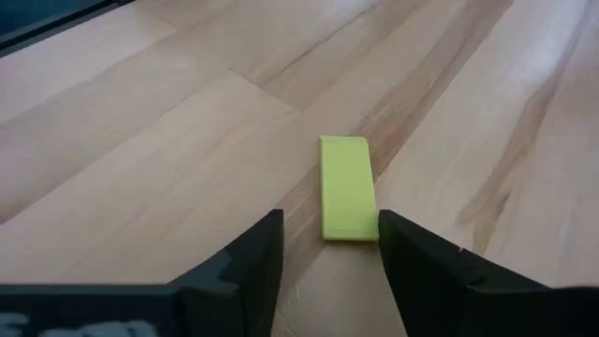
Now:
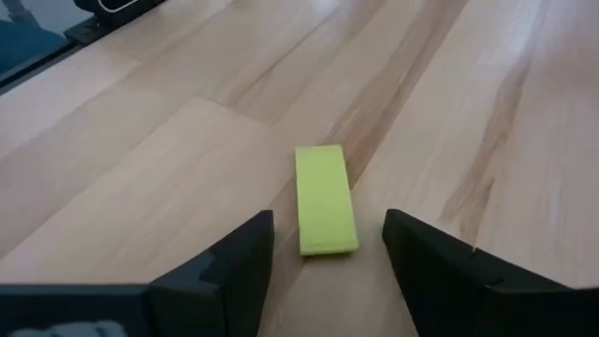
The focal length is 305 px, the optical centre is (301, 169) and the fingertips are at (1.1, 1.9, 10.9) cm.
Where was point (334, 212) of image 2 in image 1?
[357, 201]
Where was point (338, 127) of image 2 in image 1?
[366, 121]
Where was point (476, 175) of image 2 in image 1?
[493, 186]
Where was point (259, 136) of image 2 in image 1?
[289, 120]
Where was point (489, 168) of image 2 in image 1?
[506, 181]
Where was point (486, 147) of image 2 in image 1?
[505, 161]
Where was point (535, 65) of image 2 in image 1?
[563, 86]
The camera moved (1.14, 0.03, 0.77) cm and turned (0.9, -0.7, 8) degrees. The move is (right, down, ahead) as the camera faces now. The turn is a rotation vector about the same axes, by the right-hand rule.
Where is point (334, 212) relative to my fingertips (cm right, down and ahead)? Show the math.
Match in image 1: (357, 201)
Lens distortion: small
With the camera's turn undone = (357, 201) rotated by (-0.9, 0.7, -8) degrees = (365, 198)
Parallax in x = 365 - 334 = 31 px
Pixels from centre = 365 - 301 = 64 px
Depth = (focal length * move right - pixels from centre * move ahead) / parallax = (305 * 1.14 - 64 * 0.77) / 31 = (347.7 - 49.28) / 31 = 298.42 / 31 = 9.6 cm
Right of the camera = (x - centre x) * depth / focal length = (334 - 301) * 9.6 / 305 = 1.0 cm
Down from the camera = (y - centre y) * depth / focal length = (212 - 169) * 9.6 / 305 = 1.4 cm
From the fingertips = (right, down, depth) - fingertips = (1.0, 1.4, 9.6) - (1.1, 1.9, 10.9) = (-0.1, -0.5, -1.3) cm
Would closing now pinch that exact spot? yes
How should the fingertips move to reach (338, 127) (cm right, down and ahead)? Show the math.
Match in image 1: (366, 121)
Lens distortion: small
With the camera's turn undone = (366, 121) rotated by (-0.9, 0.7, -8) degrees = (363, 117)
Parallax in x = 363 - 338 = 25 px
Pixels from centre = 363 - 301 = 62 px
Depth = (focal length * move right - pixels from centre * move ahead) / parallax = (305 * 1.14 - 62 * 0.77) / 25 = (347.7 - 47.74) / 25 = 299.96 / 25 = 12.0 cm
Right of the camera = (x - centre x) * depth / focal length = (338 - 301) * 12.0 / 305 = 1.5 cm
Down from the camera = (y - centre y) * depth / focal length = (127 - 169) * 12.0 / 305 = -1.7 cm
From the fingertips = (right, down, depth) - fingertips = (1.5, -1.7, 12.0) - (1.1, 1.9, 10.9) = (0.4, -3.6, 1.1) cm
Would closing now pinch that exact spot? no
